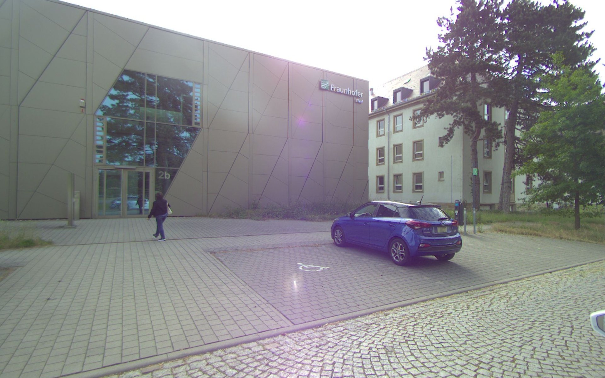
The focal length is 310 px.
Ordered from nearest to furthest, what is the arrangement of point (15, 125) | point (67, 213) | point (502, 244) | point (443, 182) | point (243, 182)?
1. point (502, 244)
2. point (67, 213)
3. point (15, 125)
4. point (243, 182)
5. point (443, 182)

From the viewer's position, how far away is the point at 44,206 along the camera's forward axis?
46.7 feet

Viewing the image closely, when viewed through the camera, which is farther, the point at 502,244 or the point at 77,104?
the point at 77,104

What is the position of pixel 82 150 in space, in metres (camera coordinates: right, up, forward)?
(-10.72, 1.90, 14.98)

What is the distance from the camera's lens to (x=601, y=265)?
7.28 m

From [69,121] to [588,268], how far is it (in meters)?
19.8

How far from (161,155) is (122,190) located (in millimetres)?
23975

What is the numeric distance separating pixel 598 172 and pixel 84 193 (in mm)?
23314

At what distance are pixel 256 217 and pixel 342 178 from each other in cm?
879

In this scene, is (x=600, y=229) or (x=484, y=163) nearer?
(x=600, y=229)

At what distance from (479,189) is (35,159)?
114ft

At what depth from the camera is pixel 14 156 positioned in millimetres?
13735

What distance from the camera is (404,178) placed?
36.0 m

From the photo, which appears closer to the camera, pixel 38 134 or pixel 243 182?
pixel 38 134

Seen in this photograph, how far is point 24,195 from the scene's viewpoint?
1392 centimetres

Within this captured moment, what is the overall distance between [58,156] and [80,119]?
1.93 metres

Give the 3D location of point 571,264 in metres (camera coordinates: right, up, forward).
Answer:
(6.57, -1.73, 7.64)

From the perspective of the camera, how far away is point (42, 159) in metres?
14.2

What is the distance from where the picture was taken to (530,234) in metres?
13.0

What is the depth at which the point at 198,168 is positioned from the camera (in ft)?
58.0

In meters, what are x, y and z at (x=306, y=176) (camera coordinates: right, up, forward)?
(0.11, 0.94, 21.30)

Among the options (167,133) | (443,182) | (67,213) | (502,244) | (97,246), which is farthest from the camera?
(167,133)

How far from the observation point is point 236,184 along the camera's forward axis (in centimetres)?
1882
